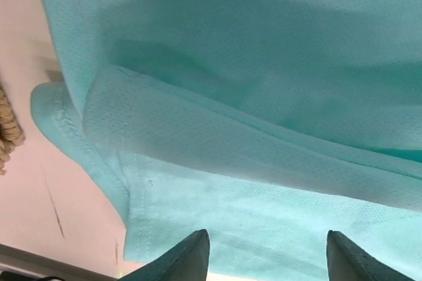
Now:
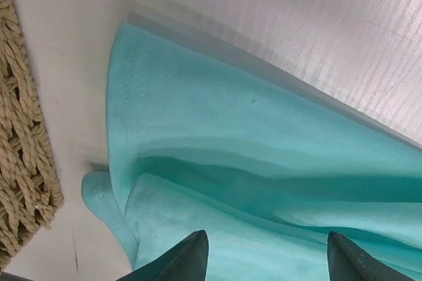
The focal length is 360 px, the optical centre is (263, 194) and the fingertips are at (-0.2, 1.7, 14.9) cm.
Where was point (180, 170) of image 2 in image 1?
[172, 62]
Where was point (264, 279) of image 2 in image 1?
[303, 243]
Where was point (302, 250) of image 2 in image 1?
[369, 194]
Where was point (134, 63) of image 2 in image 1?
out of view
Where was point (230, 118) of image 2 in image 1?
out of view
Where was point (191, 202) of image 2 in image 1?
[191, 111]
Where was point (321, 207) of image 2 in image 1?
[409, 114]
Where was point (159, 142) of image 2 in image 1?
[132, 8]
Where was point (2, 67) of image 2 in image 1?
out of view
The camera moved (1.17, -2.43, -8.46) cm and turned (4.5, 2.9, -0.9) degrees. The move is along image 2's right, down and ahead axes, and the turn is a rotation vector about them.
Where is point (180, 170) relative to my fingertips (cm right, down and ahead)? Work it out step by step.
In image 1: (172, 62)
Lens distortion: small
Corrected for the turn = (172, 62) rotated by (-4.5, -2.9, 0.9) degrees = (157, 90)
Shift in y = 90 - 170 = -80 px
Pixels from centre = 90 - 194 = -104 px
Depth = (focal length * move down - pixels from centre * move ahead) / shift = (360 * (-2.43) - (-104) * (-8.46)) / (-80) = (-874.8 - 879.84) / (-80) = -1754.64 / (-80) = 21.9 cm
Right of the camera = (x - centre x) * depth / focal length = (180 - 263) * 21.9 / 360 = -5.0 cm
Down from the camera = (y - centre y) * depth / focal length = (170 - 194) * 21.9 / 360 = -1.5 cm
From the fingertips = (right, down, depth) - fingertips = (-5.0, -1.5, 21.9) - (-0.2, 1.7, 14.9) = (-4.8, -3.2, 7.0) cm
Between the fingers? no
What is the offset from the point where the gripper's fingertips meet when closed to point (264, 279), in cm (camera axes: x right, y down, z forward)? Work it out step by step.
In image 1: (303, 243)
Lens distortion: small
Corrected for the turn = (303, 243) rotated by (-4.5, -2.9, 0.9) degrees = (284, 272)
Shift in x = 284 - 264 = 20 px
Pixels from centre = 284 - 263 = 21 px
Depth = (focal length * move right - pixels from centre * move ahead) / shift = (360 * 1.17 - 21 * (-8.46)) / 20 = (421.2 - (-177.66)) / 20 = 598.86 / 20 = 29.9 cm
Right of the camera = (x - centre x) * depth / focal length = (264 - 263) * 29.9 / 360 = 0.1 cm
Down from the camera = (y - centre y) * depth / focal length = (279 - 194) * 29.9 / 360 = 7.1 cm
From the fingertips = (right, down, depth) - fingertips = (0.1, 7.1, 29.9) - (-0.2, 1.7, 14.9) = (0.3, 5.4, 15.0) cm
Between the fingers? no
